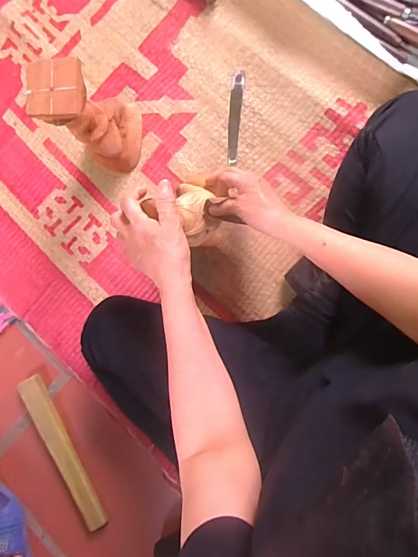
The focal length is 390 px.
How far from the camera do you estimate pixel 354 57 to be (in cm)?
60.9

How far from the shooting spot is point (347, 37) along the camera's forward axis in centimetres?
60.0

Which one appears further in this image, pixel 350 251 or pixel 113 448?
pixel 113 448

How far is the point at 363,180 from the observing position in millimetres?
518

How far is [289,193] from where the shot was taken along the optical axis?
63.3cm

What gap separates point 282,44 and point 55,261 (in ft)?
1.754

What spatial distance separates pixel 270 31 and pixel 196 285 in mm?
440

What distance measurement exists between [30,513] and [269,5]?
0.944 meters

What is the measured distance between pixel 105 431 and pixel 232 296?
0.317m

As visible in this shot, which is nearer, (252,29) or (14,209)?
(252,29)

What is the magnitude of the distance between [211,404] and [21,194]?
1.720 ft

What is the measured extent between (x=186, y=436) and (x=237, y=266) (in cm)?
30.5

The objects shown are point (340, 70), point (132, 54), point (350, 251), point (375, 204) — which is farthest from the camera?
point (132, 54)

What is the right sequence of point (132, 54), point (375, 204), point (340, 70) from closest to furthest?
point (375, 204) < point (340, 70) < point (132, 54)

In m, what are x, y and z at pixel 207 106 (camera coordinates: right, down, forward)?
(-0.003, -0.294, 0.668)

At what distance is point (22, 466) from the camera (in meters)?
0.695

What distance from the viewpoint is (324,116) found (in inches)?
24.68

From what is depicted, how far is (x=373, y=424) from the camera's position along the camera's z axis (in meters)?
0.280

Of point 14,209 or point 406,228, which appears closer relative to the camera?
point 406,228

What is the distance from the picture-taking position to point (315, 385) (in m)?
0.441

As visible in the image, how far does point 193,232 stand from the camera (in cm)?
55.2

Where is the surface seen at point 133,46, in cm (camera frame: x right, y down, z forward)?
(-13.3, -40.8, 68.8)

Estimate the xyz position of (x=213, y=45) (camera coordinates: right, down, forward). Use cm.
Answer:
(0.8, -39.6, 66.2)
